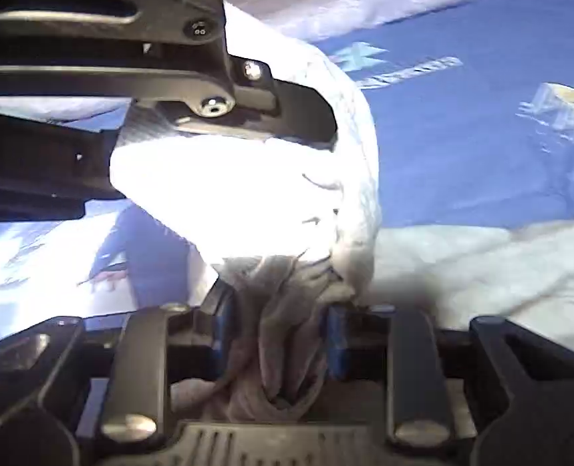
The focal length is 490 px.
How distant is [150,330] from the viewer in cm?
9.0

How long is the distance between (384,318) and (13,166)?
103 millimetres

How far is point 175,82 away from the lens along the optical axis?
0.096m

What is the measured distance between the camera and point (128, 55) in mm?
92

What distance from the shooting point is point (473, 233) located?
0.319 meters

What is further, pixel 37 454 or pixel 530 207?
pixel 530 207

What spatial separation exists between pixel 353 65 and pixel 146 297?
20.90 inches

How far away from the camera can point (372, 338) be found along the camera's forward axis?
0.327 ft

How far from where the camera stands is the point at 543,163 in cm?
40.8

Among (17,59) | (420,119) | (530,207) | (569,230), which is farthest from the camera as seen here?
(420,119)

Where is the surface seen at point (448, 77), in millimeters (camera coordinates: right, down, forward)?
(220, -206, 629)

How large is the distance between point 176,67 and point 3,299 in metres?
0.553

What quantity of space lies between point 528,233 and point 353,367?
0.248 metres

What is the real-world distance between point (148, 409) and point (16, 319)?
508 mm

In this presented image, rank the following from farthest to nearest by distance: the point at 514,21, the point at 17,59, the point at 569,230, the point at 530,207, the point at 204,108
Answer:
the point at 514,21
the point at 530,207
the point at 569,230
the point at 204,108
the point at 17,59

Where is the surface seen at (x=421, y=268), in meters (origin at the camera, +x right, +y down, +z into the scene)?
(0.087, 0.024, 0.318)

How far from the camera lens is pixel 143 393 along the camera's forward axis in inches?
2.73

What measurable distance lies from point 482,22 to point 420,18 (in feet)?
0.518

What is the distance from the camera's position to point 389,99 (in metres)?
0.633

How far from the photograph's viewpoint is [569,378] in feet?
0.231

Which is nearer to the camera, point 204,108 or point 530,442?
point 530,442

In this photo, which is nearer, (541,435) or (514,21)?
(541,435)

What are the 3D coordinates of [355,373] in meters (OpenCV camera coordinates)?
(0.014, 0.029, 0.100)
